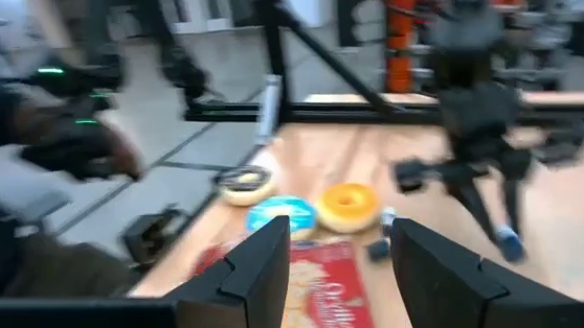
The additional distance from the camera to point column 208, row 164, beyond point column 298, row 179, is 183 cm.
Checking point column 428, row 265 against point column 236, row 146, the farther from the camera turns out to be point column 236, row 146.
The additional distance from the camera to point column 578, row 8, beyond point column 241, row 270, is 154 cm.
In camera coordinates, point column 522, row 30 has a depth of 179 cm.
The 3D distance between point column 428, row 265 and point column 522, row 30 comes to 224 cm.
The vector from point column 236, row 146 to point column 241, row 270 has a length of 255 cm.
